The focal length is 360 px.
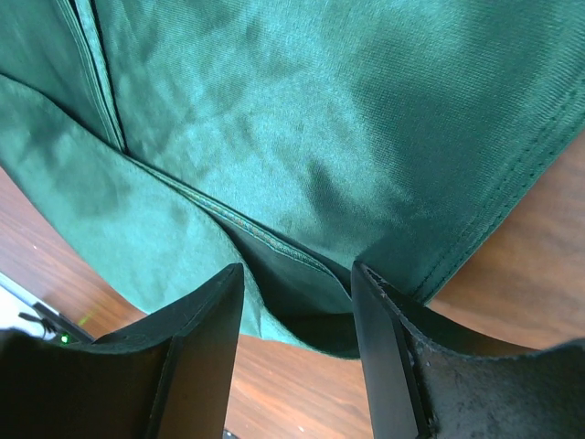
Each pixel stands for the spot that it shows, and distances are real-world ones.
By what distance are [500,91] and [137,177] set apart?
0.16m

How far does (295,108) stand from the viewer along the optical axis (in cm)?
11.7

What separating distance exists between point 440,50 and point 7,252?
24.18 inches

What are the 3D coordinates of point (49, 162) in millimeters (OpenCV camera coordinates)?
(-142, -36, 202)

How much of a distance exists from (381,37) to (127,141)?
0.14 m

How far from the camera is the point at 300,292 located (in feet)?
0.55

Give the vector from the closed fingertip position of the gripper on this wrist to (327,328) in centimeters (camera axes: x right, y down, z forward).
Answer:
(1.4, 3.0, 1.6)

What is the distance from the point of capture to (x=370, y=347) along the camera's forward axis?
108mm

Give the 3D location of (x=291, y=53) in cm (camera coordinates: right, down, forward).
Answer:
(-0.3, -5.1, 10.6)

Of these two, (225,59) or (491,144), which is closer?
(491,144)

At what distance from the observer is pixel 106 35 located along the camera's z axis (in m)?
0.14

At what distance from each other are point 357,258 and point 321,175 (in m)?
0.04

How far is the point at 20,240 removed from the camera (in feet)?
1.38

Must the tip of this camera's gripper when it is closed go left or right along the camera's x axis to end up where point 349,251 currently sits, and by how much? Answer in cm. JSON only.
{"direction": "right", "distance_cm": 2.1}

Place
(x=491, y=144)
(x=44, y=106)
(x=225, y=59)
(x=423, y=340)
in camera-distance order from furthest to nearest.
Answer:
(x=44, y=106)
(x=225, y=59)
(x=491, y=144)
(x=423, y=340)

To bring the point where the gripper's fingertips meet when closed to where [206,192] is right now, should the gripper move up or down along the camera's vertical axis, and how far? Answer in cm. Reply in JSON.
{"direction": "up", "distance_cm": 3.3}

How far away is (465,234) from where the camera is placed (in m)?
0.11

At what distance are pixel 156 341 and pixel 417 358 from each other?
0.05 meters

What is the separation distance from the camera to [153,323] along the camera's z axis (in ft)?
0.28

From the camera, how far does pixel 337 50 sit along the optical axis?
0.10 m

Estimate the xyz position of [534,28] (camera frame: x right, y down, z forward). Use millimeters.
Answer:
(50, -42, 75)

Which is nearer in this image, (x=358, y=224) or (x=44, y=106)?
(x=358, y=224)

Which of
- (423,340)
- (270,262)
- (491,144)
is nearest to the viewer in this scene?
(423,340)

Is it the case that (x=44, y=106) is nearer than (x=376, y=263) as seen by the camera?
No

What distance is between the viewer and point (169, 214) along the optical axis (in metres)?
0.18

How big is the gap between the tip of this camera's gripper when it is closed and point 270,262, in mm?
21

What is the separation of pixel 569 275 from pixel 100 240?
0.24 meters
